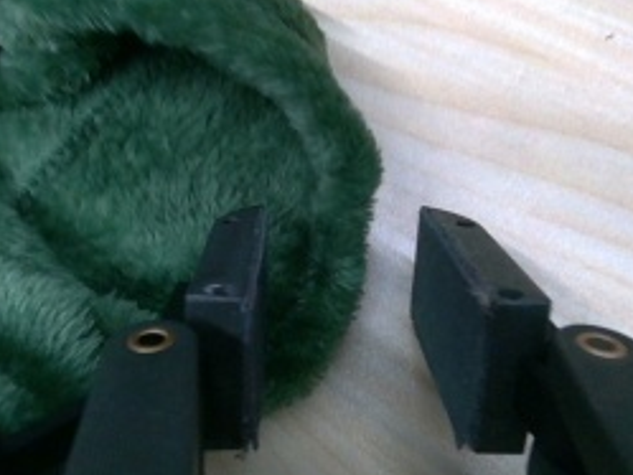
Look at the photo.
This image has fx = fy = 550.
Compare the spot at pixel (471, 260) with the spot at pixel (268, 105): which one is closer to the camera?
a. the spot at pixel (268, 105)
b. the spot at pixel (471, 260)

b. the spot at pixel (471, 260)

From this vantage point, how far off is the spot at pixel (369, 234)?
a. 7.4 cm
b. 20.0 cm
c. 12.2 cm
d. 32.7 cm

c. 12.2 cm

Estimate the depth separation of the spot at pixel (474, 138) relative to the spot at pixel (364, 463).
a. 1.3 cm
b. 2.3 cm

b. 2.3 cm

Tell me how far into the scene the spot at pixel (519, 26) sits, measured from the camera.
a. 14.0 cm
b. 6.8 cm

a. 14.0 cm

